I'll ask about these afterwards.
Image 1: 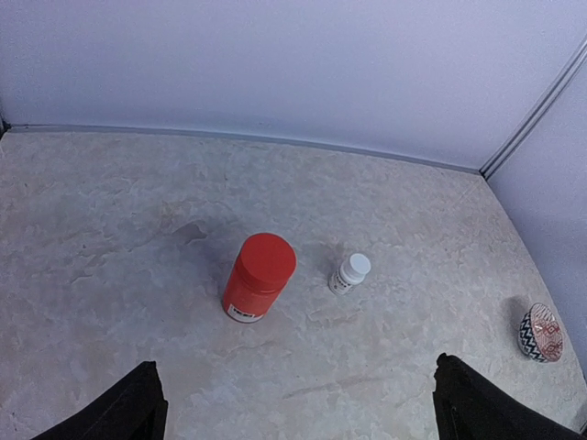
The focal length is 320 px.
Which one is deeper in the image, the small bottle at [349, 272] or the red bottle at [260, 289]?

the small bottle

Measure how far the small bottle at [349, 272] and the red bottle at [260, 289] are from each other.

~0.139 metres

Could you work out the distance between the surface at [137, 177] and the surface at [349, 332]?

~0.354 metres

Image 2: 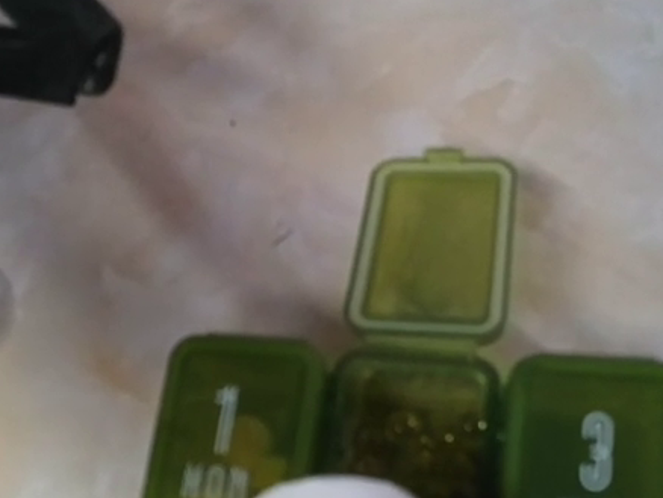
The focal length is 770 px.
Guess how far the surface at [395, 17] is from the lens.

~0.194 metres

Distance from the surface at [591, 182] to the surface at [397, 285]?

~0.053 metres

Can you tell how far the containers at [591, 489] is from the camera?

~0.107 metres

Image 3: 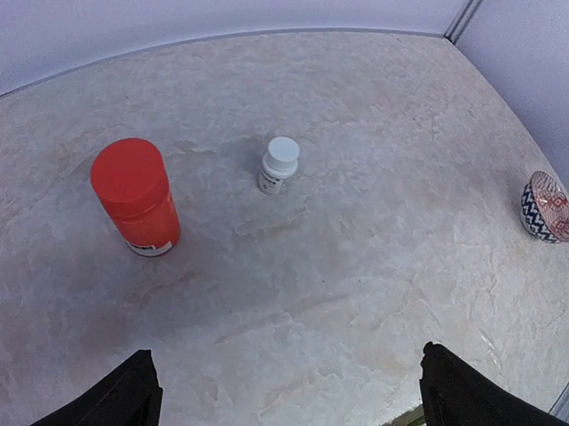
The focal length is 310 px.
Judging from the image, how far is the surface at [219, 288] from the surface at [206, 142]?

~0.163 metres

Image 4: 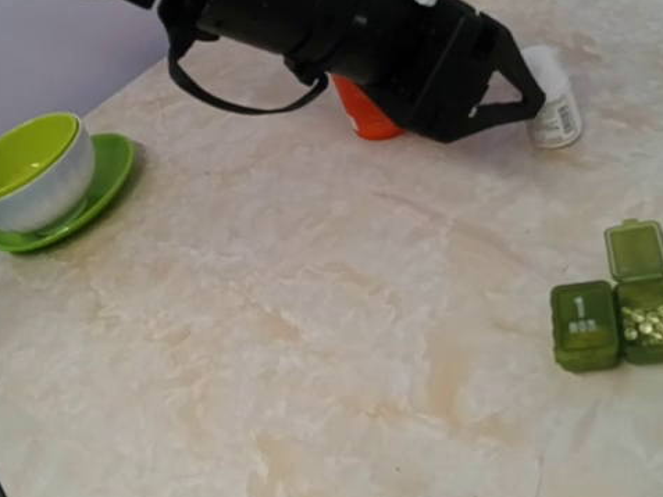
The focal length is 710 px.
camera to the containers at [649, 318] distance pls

~0.304 metres

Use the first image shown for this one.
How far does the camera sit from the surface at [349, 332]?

~0.384 metres

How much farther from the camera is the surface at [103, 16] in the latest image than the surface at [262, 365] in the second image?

0.631 metres

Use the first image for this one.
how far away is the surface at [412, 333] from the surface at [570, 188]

~0.627 metres

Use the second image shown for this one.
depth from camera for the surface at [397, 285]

~0.139 metres

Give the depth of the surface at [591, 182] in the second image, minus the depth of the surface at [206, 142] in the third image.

-0.176 metres

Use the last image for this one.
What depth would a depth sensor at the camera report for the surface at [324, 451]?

~0.337 metres

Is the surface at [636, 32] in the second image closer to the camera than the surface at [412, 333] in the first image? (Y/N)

Y

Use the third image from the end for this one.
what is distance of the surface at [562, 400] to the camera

~0.115 metres

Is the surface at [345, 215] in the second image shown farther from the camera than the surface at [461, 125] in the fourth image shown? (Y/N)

N

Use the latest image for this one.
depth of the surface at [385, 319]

~0.385 metres

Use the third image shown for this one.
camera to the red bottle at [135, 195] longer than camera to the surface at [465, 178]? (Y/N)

N

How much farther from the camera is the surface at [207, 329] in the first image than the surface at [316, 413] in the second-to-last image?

0.097 metres

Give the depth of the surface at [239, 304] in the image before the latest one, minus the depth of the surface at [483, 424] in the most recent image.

-0.054 metres

